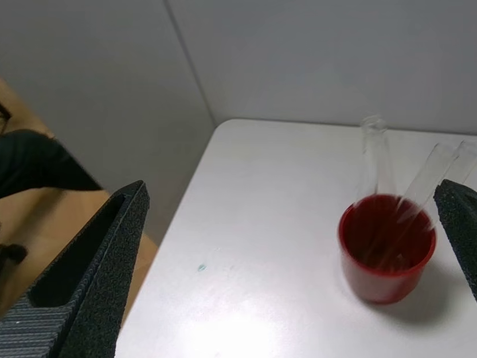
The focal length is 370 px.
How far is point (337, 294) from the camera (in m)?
0.392
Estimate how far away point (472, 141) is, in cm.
46.8
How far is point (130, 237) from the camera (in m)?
0.107
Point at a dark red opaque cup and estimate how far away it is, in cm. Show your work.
Pixel: (371, 231)
Edges: (387, 194), (387, 303)
Size in the image = 303 - 194 = 109 px
True size ≈ 10.6 cm
Depth = focal length · true size / size in the image = 370 · 10.6 / 109 = 36.0 cm
